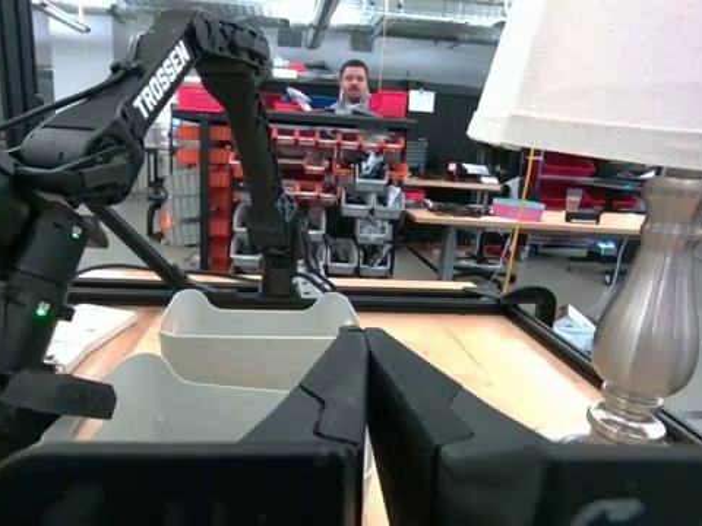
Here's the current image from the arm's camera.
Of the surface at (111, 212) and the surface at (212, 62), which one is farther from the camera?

surface at (111, 212)

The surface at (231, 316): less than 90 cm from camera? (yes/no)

yes

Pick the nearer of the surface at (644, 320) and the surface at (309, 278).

surface at (644, 320)

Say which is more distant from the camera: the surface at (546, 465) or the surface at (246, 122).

surface at (246, 122)

